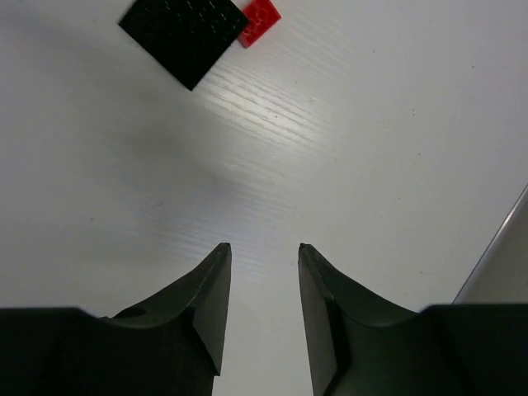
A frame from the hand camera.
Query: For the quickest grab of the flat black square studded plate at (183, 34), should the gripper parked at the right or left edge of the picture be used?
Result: left
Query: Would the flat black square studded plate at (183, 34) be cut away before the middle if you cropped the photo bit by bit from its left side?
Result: yes
